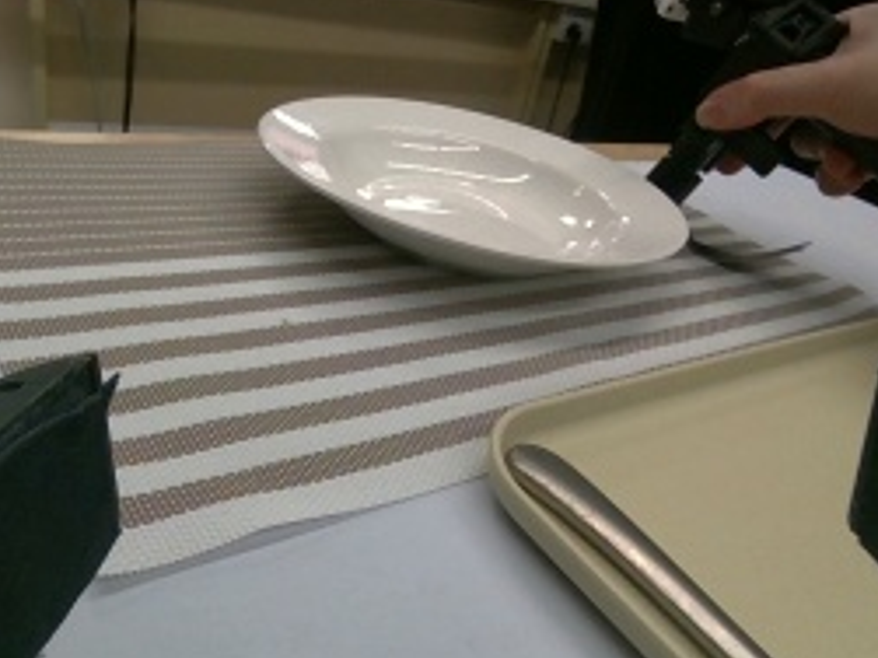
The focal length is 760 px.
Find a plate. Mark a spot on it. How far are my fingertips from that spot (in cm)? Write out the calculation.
Where the fingertips would meet: at (469, 384), depth ≈ 11.2 cm
Plate: at (466, 180), depth ≈ 43.6 cm
Forward = object depth − fingertip depth = 43.6 − 11.2 = 32.4 cm
Right of the fingertips ≈ 2.7 cm
Down from the fingertips ≈ -11.2 cm
Straight-line distance = √(forward² + right² + down²) = √(32.4² + 2.7² + (-11.2)²) = 34.4 cm
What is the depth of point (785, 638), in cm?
19.4
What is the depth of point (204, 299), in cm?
28.2
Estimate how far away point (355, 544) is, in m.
0.194
